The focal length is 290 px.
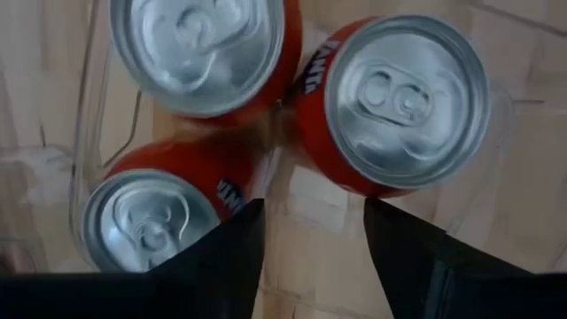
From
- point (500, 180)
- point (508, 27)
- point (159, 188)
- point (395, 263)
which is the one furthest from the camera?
point (500, 180)

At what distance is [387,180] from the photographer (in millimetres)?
91

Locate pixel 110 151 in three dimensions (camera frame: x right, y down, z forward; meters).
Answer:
(-0.143, -0.008, 0.233)

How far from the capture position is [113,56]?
0.21 m

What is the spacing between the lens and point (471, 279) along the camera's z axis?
0.05 metres

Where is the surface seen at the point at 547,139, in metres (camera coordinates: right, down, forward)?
(0.202, -0.018, 0.219)

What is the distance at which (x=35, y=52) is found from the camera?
21.5 cm

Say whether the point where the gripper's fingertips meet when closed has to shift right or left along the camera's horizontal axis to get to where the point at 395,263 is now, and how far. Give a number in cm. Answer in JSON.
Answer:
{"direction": "right", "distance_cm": 2.1}

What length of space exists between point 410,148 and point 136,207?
0.10 meters

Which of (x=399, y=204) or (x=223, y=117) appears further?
(x=399, y=204)

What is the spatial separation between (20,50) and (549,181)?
424 millimetres

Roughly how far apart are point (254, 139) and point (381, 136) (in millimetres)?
143

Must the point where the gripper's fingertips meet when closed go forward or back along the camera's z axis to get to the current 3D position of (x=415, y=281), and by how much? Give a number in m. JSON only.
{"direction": "back", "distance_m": 0.039}

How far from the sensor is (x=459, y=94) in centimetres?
8.9

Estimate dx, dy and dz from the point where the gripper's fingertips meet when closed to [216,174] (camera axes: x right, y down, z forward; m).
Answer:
(-0.038, -0.014, 0.006)

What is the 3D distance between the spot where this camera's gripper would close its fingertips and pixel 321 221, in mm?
138

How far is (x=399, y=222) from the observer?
81 millimetres

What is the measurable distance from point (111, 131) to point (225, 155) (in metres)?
0.15

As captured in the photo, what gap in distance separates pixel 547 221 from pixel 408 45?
0.25 metres

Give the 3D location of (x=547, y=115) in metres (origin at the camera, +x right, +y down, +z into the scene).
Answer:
(0.198, -0.035, 0.215)

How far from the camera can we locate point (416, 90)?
0.289 ft

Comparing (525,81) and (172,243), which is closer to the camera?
(172,243)

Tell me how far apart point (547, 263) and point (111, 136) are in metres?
0.38

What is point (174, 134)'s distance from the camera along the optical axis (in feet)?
0.75

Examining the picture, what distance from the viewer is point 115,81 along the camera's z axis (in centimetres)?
21.9

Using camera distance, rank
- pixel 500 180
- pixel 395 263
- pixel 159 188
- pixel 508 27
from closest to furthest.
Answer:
pixel 395 263
pixel 159 188
pixel 508 27
pixel 500 180

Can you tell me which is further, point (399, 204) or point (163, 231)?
point (399, 204)
